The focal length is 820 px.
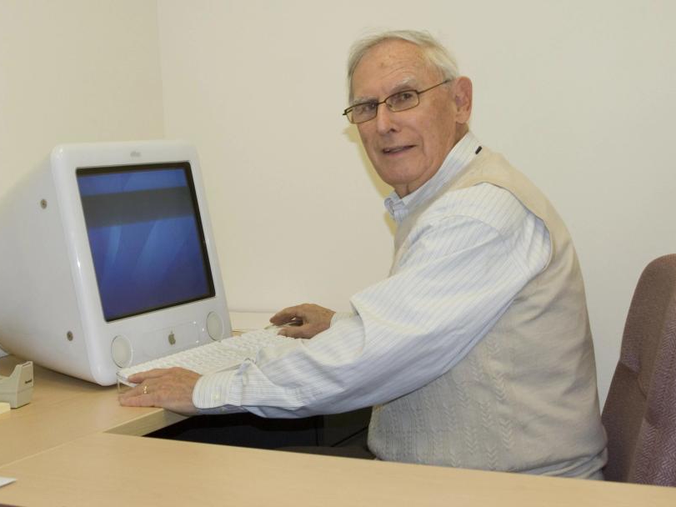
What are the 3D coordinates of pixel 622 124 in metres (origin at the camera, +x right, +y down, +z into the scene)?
(0.70, -0.32, 2.02)

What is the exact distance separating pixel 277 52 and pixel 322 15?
0.59 ft

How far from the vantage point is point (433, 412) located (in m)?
1.45

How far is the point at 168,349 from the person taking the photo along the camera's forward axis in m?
1.74

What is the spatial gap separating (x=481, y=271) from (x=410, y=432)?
333 mm

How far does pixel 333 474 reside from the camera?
3.48 ft

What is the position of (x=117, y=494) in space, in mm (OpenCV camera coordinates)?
(-278, 303, 1023)

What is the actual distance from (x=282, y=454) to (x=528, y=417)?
0.47 m

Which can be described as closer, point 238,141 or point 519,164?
point 519,164

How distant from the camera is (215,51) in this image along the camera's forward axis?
2526 mm

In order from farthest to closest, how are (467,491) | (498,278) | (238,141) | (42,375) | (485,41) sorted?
1. (238,141)
2. (485,41)
3. (42,375)
4. (498,278)
5. (467,491)

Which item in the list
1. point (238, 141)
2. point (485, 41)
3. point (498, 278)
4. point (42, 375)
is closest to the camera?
point (498, 278)

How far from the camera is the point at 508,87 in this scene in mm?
2120

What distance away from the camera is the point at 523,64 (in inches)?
82.5

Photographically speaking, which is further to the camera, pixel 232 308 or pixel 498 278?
pixel 232 308

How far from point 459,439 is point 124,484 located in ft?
1.99

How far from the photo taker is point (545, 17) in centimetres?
206

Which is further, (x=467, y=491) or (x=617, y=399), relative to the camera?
(x=617, y=399)

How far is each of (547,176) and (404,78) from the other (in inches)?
24.1

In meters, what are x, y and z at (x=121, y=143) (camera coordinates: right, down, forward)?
(-0.46, -0.23, 1.72)

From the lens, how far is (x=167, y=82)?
2611 millimetres

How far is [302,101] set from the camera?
2401 millimetres

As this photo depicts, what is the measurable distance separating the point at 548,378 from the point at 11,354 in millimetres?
1273
